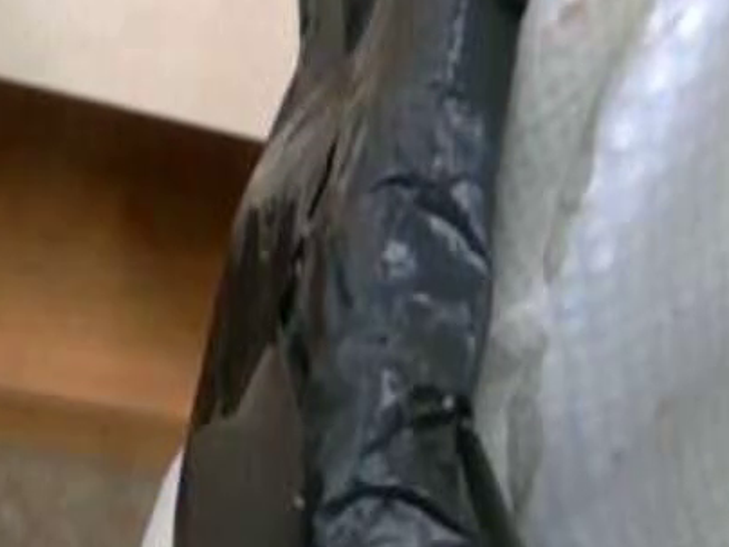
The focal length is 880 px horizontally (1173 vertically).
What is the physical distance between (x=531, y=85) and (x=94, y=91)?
15.71 inches

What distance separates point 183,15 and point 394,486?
15.09 inches

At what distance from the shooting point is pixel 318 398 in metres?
0.104

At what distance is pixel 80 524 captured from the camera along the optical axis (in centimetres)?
64.9

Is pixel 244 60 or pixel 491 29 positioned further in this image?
pixel 244 60

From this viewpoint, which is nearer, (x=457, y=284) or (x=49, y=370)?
(x=457, y=284)

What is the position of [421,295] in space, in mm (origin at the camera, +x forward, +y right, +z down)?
(105, 6, 2)

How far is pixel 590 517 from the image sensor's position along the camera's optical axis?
5.25 inches

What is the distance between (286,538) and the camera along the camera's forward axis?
0.333ft

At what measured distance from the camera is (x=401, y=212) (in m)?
0.107

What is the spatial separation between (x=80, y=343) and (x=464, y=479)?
598 mm

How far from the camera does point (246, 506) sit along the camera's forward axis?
0.344ft

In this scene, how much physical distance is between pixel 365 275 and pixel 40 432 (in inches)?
24.01

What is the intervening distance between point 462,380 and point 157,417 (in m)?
0.578

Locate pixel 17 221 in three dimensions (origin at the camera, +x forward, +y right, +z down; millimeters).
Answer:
(688, -282, -33)

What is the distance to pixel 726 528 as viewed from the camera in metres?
0.144

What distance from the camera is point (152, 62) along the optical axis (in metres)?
0.467

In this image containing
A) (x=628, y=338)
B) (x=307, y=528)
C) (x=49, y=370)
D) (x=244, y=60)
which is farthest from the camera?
(x=49, y=370)

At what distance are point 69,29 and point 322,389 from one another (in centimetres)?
38.7

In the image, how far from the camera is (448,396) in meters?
0.104

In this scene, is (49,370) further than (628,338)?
Yes

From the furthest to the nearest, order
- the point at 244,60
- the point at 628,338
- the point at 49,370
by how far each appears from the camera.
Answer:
1. the point at 49,370
2. the point at 244,60
3. the point at 628,338

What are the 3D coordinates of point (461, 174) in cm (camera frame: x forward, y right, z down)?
(10.9, 1.1, -0.9)
